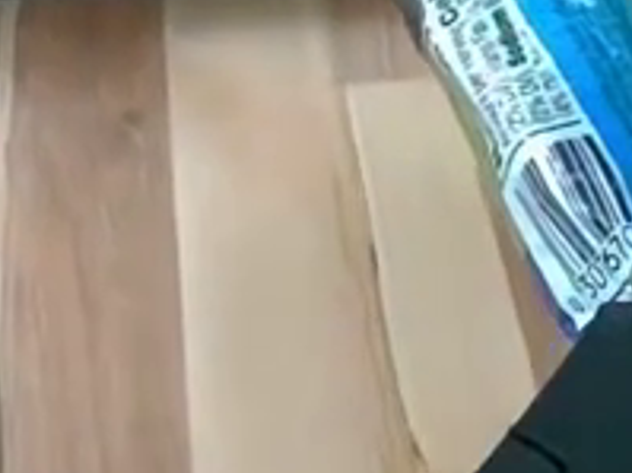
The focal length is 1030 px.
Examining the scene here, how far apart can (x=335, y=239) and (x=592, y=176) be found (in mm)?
201

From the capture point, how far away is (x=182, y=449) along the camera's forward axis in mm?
270

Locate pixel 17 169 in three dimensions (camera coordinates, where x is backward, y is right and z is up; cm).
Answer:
(-32.2, -8.1, 1.9)

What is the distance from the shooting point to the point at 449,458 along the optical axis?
26.4cm

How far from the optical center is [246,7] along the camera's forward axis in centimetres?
36.2

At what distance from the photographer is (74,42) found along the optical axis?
0.352 meters

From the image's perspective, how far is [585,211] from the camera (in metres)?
0.105

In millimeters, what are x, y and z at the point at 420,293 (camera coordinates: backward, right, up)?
(-294, 30, -16)

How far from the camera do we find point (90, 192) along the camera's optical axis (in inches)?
12.47

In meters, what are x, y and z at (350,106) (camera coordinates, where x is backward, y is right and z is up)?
(-0.335, 0.012, 0.042)

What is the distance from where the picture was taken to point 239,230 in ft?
1.010

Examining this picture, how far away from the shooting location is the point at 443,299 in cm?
29.2

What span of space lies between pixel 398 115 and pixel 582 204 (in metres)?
0.231

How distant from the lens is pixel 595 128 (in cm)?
10.6
